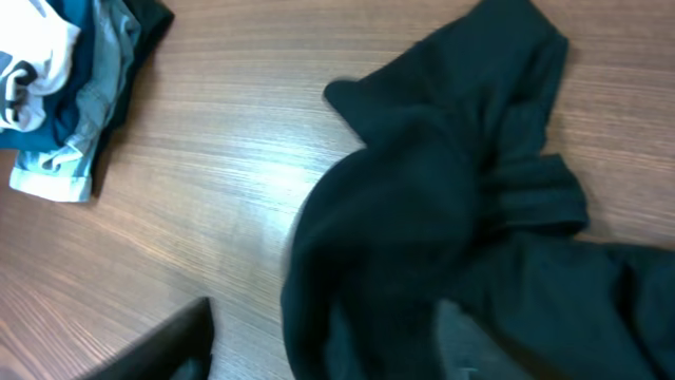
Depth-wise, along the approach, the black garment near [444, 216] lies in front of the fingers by 144 mm.
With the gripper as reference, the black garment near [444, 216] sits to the right.
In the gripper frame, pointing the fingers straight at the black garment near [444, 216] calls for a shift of 79 mm to the right and 49 mm down.
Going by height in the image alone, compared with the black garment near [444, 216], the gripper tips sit lower.
